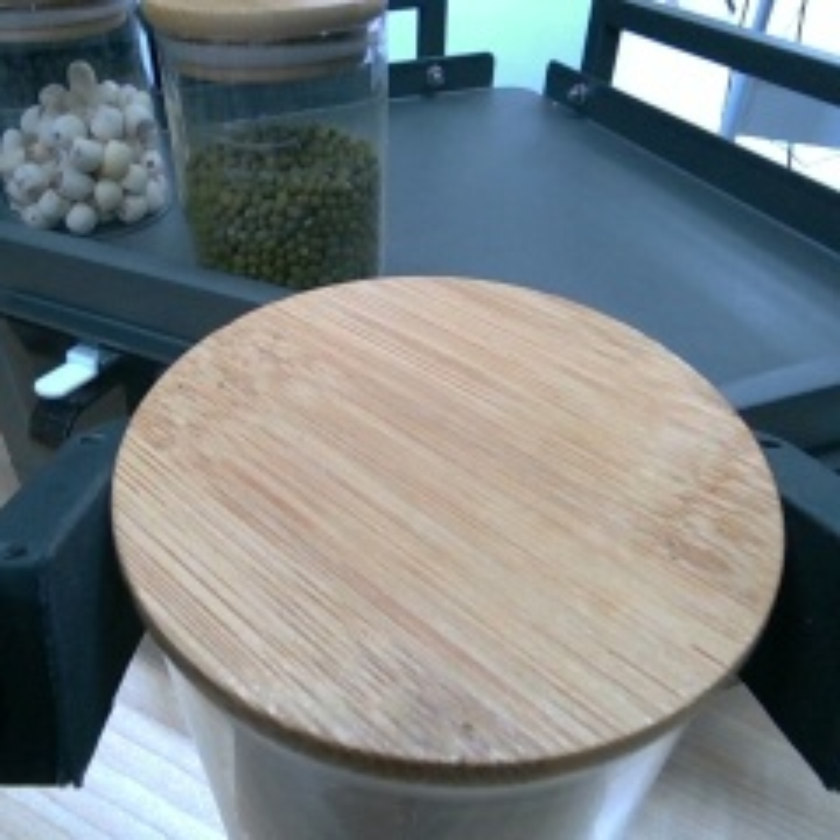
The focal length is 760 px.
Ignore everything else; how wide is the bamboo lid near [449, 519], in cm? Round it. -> 5cm
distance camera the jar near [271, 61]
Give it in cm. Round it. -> 19cm
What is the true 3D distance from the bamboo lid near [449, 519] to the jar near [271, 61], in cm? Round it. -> 16cm
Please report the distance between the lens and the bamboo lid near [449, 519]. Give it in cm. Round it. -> 6cm
